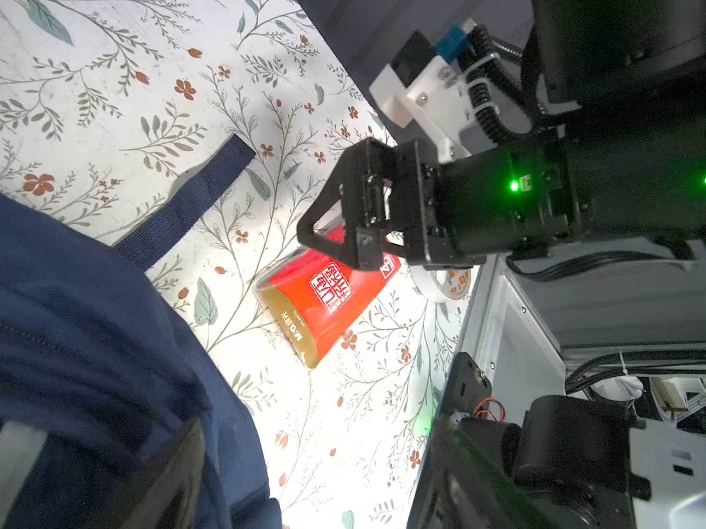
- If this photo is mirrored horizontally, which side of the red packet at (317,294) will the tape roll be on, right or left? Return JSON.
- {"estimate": "left"}
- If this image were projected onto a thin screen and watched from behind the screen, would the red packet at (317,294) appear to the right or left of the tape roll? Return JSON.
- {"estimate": "right"}
